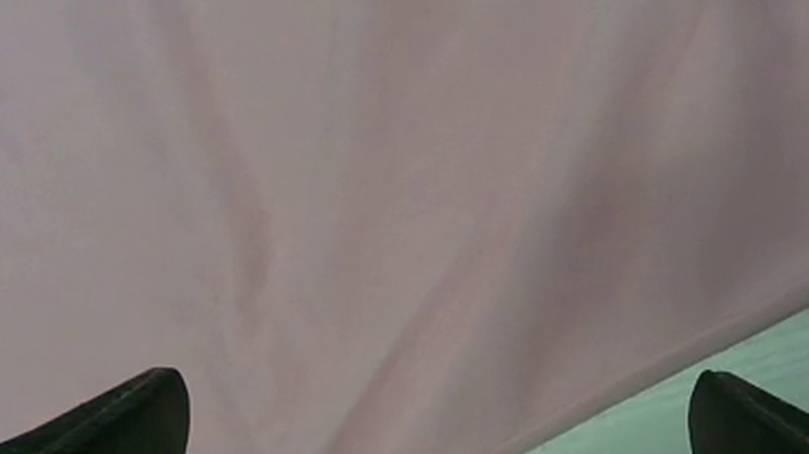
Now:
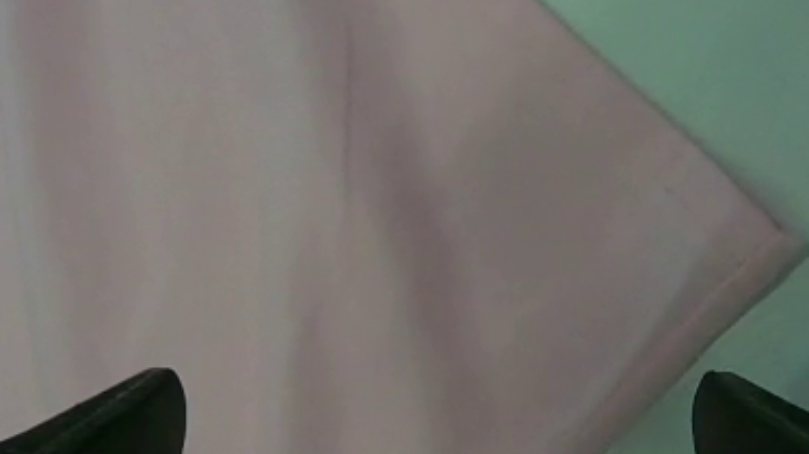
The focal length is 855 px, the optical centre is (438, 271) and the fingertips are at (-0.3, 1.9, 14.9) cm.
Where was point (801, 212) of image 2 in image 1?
out of view
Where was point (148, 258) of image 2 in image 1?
[470, 1]
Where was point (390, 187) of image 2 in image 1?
out of view
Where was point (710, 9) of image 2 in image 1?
out of view
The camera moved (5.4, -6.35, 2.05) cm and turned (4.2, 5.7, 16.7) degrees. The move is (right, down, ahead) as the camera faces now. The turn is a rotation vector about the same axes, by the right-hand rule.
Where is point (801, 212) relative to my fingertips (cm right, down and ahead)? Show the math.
In image 1: out of view, so can't triangulate
Depth by eye ~ 20.2 cm
Right of the camera = (x - centre x) * depth / focal length = (801 - 438) * 20.2 / 855 = 8.6 cm
Down from the camera = (y - centre y) * depth / focal length = (212 - 271) * 20.2 / 855 = -1.4 cm
Offset = (right, down, depth) - fingertips = (8.6, -1.4, 20.2) - (-0.3, 1.9, 14.9) = (8.9, -3.3, 5.3) cm
If I closed now, would that point be between the fingertips? no
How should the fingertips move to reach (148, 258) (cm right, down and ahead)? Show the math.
In image 1: (470, 1)
Lens distortion: small
Corrected for the turn = (470, 1) rotated by (-4.2, -5.7, -16.7) degrees = (317, 81)
Shift in y = 81 - 258 = -177 px
Pixels from centre = 81 - 271 = -190 px
Depth = (focal length * move down - pixels from centre * move ahead) / shift = (855 * (-6.35) - (-190) * 2.05) / (-177) = (-5429.25 - (-389.5)) / (-177) = -5039.75 / (-177) = 28.5 cm
Right of the camera = (x - centre x) * depth / focal length = (148 - 438) * 28.5 / 855 = -9.7 cm
Down from the camera = (y - centre y) * depth / focal length = (258 - 271) * 28.5 / 855 = -0.4 cm
Offset = (right, down, depth) - fingertips = (-9.7, -0.4, 28.5) - (-0.3, 1.9, 14.9) = (-9.4, -2.3, 13.6) cm
If I closed now, would that point be between the fingertips? no
